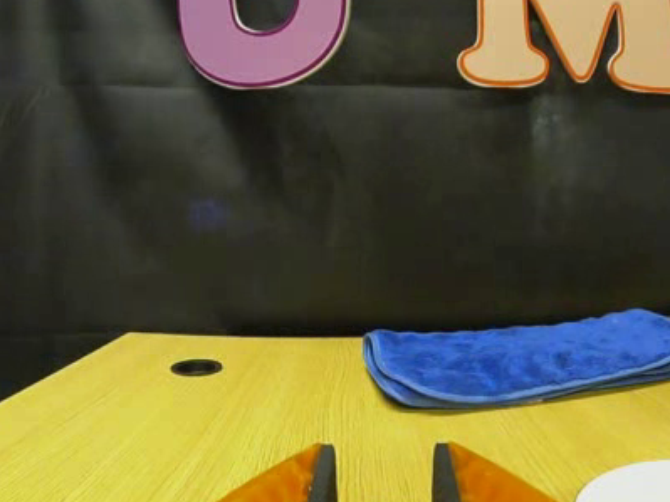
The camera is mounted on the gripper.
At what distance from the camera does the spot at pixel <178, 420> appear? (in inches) 16.5 inches
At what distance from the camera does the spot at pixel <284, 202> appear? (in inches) 26.6 inches
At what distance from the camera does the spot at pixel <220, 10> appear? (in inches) 24.7 inches
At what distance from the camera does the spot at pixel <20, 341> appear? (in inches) 25.3 inches
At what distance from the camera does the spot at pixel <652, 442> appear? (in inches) 12.4 inches
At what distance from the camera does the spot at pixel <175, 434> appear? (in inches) 15.3 inches
